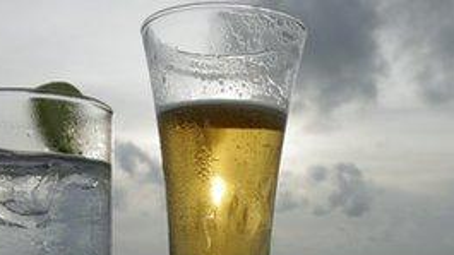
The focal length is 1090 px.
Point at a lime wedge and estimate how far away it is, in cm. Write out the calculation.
Pixel: (59, 118)
Opposite edges: (52, 83), (64, 153)
Size in the image = sqrt((64 - 52)^2 + (153 - 83)^2) = 71 px
Physical size: about 2.9 cm
Depth = focal length * physical size / size in the image = 1090 * 2.9 / 71 = 44.5 cm
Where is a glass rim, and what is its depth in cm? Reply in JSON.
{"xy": [16, 91], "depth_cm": 43.7}
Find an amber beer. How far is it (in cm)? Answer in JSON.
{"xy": [220, 221], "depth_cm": 50.8}
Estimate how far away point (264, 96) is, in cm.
51.7
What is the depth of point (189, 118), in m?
0.513
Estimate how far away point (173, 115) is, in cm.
52.1
